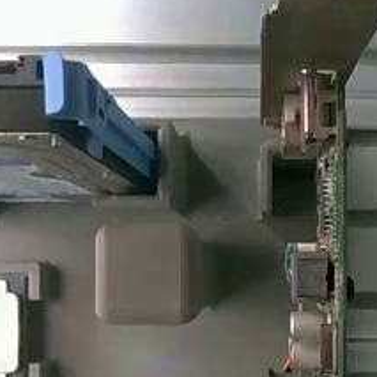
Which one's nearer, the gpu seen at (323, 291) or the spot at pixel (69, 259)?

The gpu seen at (323, 291).

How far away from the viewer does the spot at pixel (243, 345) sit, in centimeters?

Around 33.3 centimeters.

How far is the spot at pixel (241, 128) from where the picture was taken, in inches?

13.6 inches from the camera.

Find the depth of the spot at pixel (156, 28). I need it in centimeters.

Its depth is about 36.3 centimeters.

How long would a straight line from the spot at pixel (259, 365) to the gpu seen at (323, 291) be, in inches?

Just about 7.7 inches.

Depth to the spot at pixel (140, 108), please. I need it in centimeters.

Roughly 35.9 centimeters.

